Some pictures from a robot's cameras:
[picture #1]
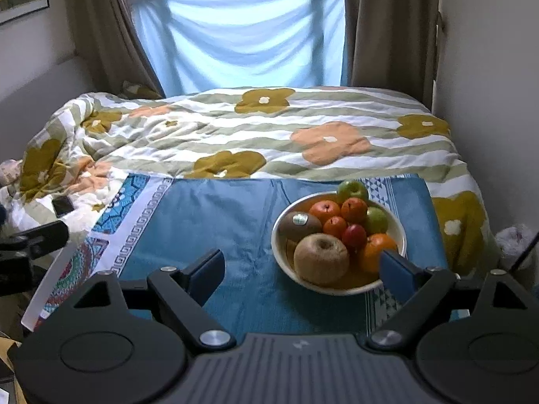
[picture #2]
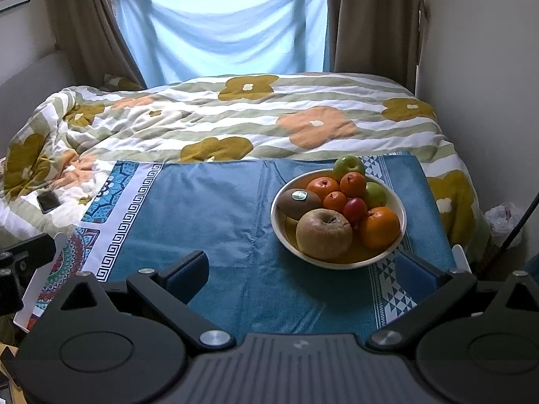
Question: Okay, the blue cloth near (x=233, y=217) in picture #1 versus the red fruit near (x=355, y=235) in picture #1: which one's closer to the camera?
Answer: the red fruit

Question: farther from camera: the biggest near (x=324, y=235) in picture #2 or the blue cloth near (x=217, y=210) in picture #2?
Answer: the blue cloth

